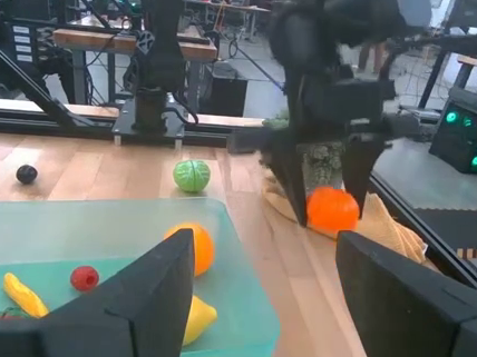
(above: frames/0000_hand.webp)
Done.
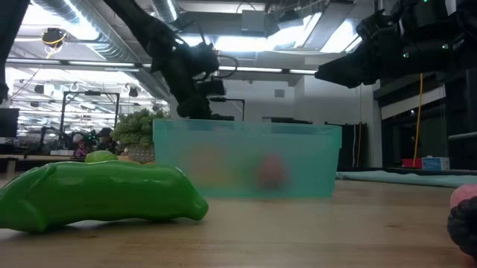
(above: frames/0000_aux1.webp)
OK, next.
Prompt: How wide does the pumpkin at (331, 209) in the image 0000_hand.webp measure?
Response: 4.8 cm

